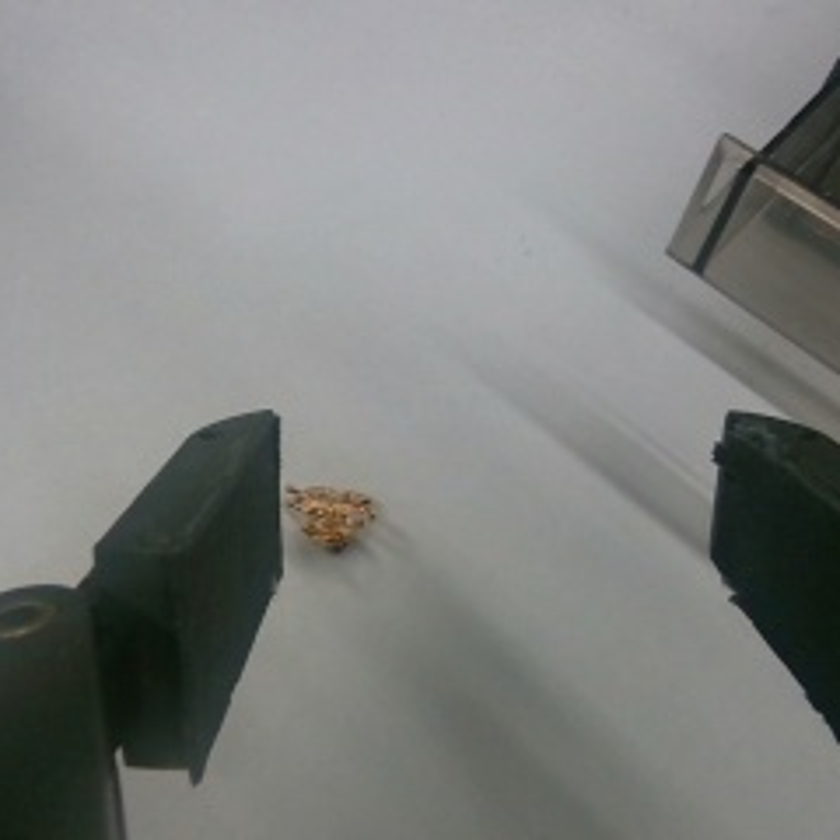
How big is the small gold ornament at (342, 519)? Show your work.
Actual size ≈ 1.5 cm
Edges: (295, 519), (372, 519)
Size in pixels = 372 - 295 = 77 px
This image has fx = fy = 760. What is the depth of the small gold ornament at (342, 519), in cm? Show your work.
Depth = focal length · actual size / size in pixels = 760 · 1.5 / 77 = 14.8 cm
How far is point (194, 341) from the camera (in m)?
0.173
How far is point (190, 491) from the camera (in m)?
0.076
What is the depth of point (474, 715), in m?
0.138
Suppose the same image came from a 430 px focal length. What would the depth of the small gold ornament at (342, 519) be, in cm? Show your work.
Depth = focal length · actual size / size in pixels = 430 · 1.5 / 77 = 8.4 cm
